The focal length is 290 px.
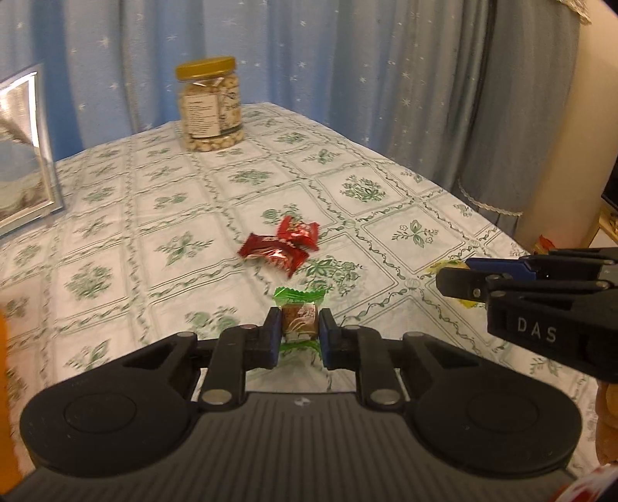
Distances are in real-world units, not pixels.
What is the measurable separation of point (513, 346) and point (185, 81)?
49.5cm

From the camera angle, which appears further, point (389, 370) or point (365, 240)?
point (365, 240)

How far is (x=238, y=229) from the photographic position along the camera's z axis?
0.27m

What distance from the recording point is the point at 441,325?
0.19 m

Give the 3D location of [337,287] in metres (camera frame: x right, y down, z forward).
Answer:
(0.027, 0.033, 0.219)

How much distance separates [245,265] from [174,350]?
15.4 cm

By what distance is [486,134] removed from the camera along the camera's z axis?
912 mm

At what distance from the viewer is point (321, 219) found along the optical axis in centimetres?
28.2

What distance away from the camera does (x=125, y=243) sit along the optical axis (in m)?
0.25

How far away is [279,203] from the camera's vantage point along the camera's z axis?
299mm

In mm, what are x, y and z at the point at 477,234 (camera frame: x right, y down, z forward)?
(190, -11, 270)

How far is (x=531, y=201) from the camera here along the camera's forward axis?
1059 millimetres

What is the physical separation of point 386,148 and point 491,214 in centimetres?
54.6

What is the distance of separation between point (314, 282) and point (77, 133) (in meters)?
0.62

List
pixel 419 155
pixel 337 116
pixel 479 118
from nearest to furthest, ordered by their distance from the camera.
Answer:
1. pixel 337 116
2. pixel 479 118
3. pixel 419 155

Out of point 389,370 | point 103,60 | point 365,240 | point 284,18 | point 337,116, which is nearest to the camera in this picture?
point 389,370

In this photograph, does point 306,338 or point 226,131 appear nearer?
point 306,338

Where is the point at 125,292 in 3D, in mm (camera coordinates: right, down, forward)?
(-146, 40, 205)

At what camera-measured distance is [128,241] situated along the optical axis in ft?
0.82

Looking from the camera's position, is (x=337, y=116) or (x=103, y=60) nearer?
(x=103, y=60)

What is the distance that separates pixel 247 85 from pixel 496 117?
91.1 centimetres

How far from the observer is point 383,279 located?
225 mm

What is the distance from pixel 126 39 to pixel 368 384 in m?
0.69
